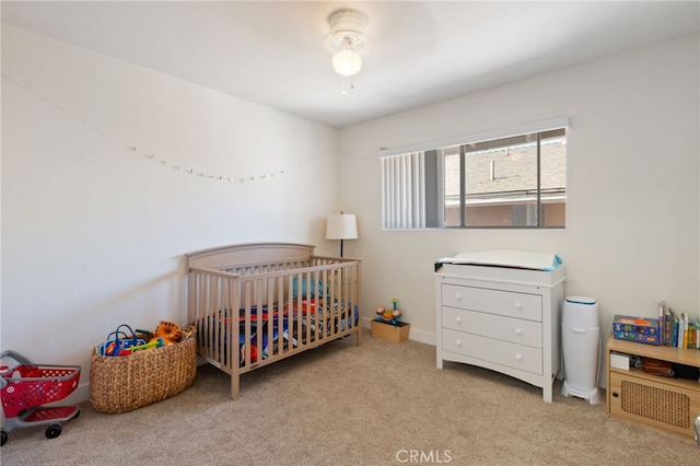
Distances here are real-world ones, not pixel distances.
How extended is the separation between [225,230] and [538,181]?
8.82ft

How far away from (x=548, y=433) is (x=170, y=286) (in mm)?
2681

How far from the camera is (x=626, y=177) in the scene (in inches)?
87.6

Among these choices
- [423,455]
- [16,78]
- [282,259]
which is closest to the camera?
[423,455]

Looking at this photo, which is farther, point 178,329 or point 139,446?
point 178,329

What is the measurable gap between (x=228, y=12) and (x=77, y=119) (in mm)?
1257

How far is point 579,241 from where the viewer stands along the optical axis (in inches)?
94.6

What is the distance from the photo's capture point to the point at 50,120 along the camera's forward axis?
6.71 ft

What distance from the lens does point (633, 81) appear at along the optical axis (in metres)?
2.19

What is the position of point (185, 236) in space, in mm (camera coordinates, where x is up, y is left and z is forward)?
(-31, 1322, 2645)

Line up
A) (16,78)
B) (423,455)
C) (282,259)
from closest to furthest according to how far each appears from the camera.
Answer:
(423,455), (16,78), (282,259)

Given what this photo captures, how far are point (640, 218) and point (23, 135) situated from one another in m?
3.89

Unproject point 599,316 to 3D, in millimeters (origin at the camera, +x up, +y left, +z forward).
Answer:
(-590, -1762, 2322)

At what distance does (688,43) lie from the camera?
6.63 ft

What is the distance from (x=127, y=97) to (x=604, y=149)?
11.1 ft

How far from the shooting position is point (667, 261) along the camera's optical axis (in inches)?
82.4

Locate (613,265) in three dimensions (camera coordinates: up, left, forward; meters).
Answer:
(-0.22, -1.82, 2.28)

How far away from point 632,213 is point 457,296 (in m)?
1.27

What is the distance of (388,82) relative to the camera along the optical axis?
8.71 ft

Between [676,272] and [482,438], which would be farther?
[676,272]

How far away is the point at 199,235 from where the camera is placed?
2729 millimetres

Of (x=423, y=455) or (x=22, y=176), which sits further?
(x=22, y=176)

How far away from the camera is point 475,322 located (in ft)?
7.99
